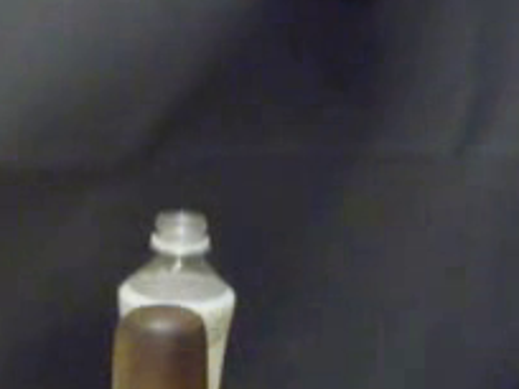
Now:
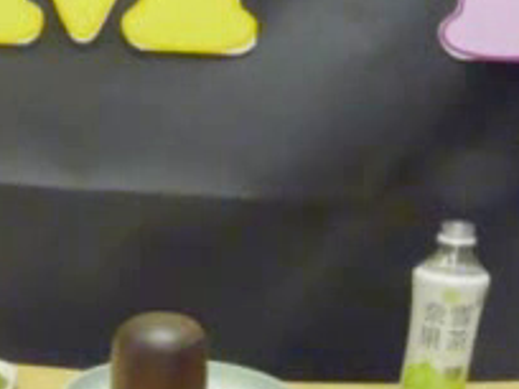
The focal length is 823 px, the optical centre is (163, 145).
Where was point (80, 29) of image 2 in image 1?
out of view
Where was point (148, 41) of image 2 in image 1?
out of view
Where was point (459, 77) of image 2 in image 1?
out of view
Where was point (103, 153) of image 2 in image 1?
out of view
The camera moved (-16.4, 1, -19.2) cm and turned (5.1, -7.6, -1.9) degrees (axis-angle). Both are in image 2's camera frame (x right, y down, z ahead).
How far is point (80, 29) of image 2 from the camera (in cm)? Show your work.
Same point in image 1: out of view, so can't triangulate
Estimated depth ≈ 84.9 cm
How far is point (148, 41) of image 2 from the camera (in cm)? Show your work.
Same point in image 1: out of view, so can't triangulate
Estimated depth ≈ 85.2 cm
